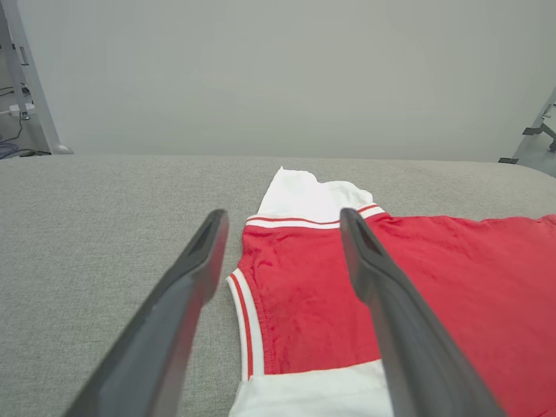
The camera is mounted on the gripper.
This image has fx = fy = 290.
Input: Which is nearer to the camera, would you say: the spot at (216,359) or the spot at (299,49)?
Output: The spot at (216,359)
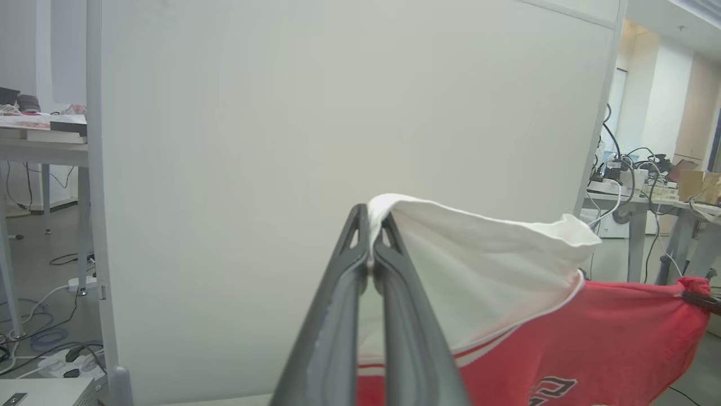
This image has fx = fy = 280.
Input: Which is nearer to the camera, would you say: the spot at (292,33) or the spot at (653,188)?
Output: The spot at (292,33)
